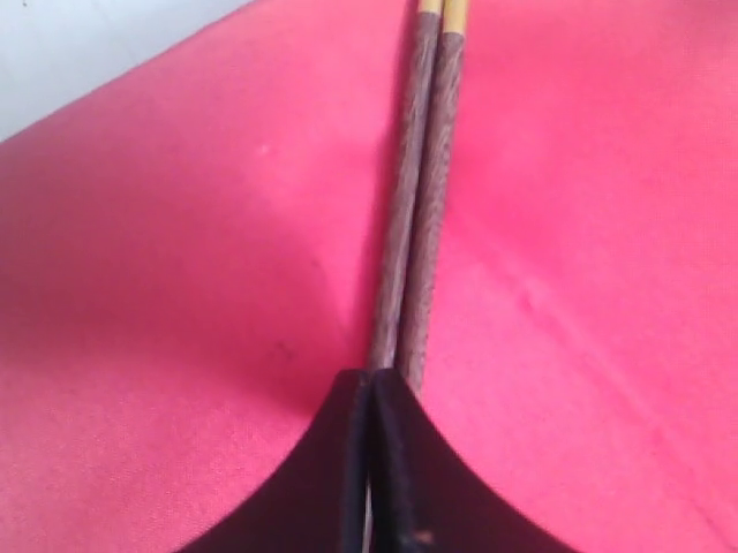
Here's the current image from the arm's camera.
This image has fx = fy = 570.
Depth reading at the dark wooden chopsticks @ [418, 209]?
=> 14.6 cm from the camera.
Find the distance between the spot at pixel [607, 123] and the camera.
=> It's roughly 15.7 cm from the lens.
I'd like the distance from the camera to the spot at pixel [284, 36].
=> The camera is 15.3 cm from the spot at pixel [284, 36].
